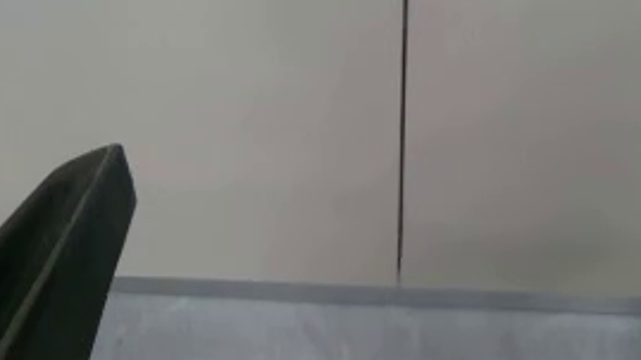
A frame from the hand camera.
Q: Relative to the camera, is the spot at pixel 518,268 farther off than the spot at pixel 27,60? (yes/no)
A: Yes
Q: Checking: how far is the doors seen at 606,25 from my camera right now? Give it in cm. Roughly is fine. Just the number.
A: 50
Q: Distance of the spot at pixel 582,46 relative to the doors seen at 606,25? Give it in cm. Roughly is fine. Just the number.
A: 2
